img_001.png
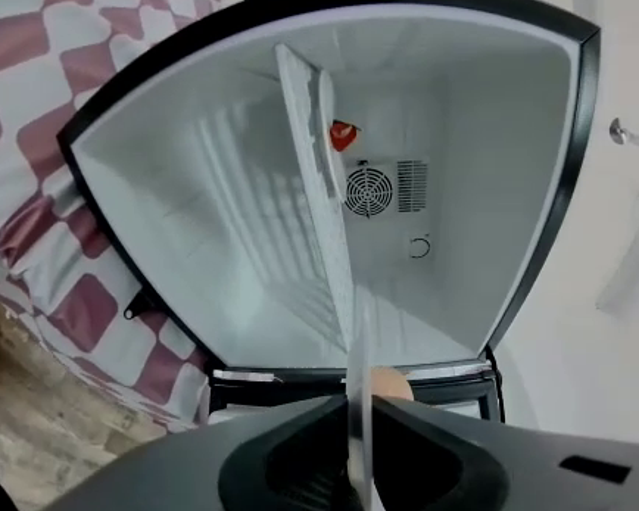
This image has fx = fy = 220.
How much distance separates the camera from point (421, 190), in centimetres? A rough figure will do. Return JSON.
{"value_cm": 33}
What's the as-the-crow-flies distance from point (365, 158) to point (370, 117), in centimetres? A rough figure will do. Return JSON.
{"value_cm": 6}
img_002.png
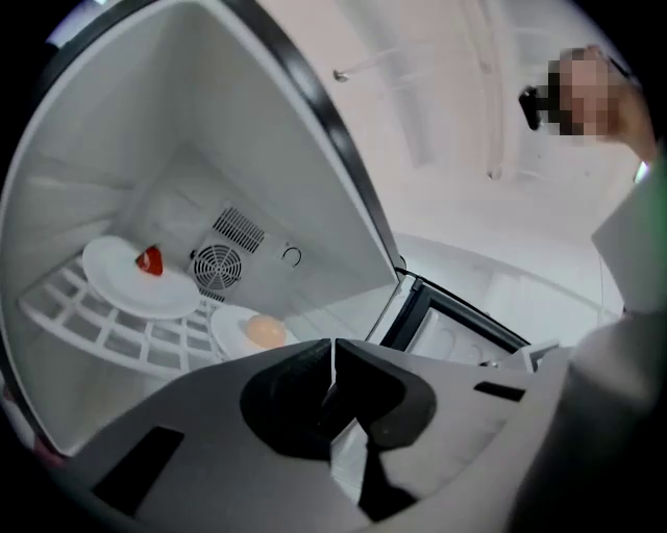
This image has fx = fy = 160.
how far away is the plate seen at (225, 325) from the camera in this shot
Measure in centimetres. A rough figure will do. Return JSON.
{"value_cm": 18}
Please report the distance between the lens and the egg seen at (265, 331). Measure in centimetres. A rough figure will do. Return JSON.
{"value_cm": 19}
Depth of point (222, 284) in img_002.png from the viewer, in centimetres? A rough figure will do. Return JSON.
{"value_cm": 24}
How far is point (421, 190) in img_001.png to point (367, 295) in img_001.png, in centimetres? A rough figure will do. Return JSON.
{"value_cm": 21}
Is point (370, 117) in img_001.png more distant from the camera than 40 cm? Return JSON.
{"value": false}
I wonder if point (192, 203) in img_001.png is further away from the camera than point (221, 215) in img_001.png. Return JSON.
{"value": false}
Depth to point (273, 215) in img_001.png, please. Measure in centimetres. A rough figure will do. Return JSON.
{"value_cm": 41}
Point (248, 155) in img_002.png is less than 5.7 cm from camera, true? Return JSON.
{"value": false}
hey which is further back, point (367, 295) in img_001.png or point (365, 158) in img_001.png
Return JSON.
{"value": "point (367, 295) in img_001.png"}
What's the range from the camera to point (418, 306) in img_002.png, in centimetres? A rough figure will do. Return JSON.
{"value_cm": 22}
